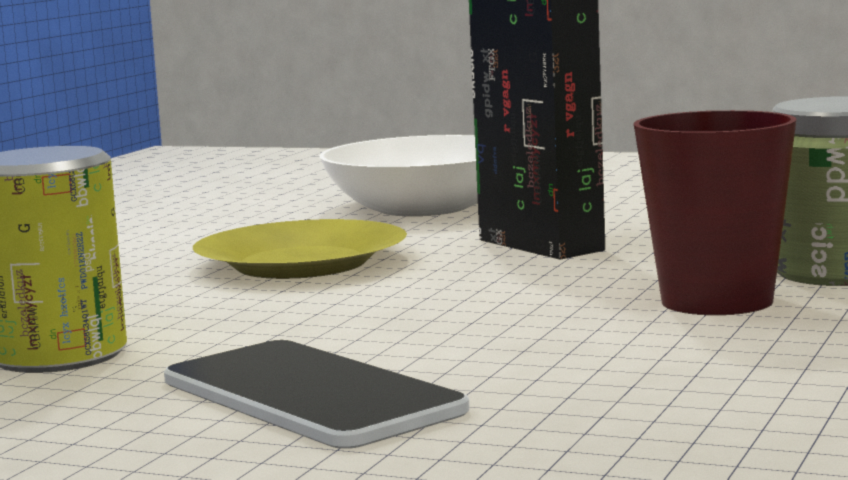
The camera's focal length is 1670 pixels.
Looking at this photo, what's the depth of the can seen at (59, 260), in inches? Answer in a sentence.

I'd say 33.8 inches.

How far is the surface at (67, 387) from me, looking through this camera, in inches? Tell me briefly.

33.1 inches, roughly.

Please report the distance between the lens and the phone seen at (317, 393). [inches] Answer in a sentence.

Its depth is about 30.7 inches.

Do you think the plate seen at (299, 246) or the cup seen at (716, 205) is closer to the camera? Tell me briefly.

The cup, it seems.

Estimate how far from the lens the surface at (561, 48) is. [inches] Tell me briefly.

41.4 inches from the camera.

Determine the distance from the plate seen at (299, 246) to the can seen at (59, 260). [inches] Tell me briefly.

About 11.9 inches apart.

Give the depth of the surface at (517, 229) relative to the camera. [inches] Answer in a sentence.

The surface at (517, 229) sits about 43.7 inches away.

Which is farther from the spot the photo was taken from, the surface at (632, 187) or the surface at (300, 262)? Answer in a sentence.

The surface at (632, 187) is more distant.

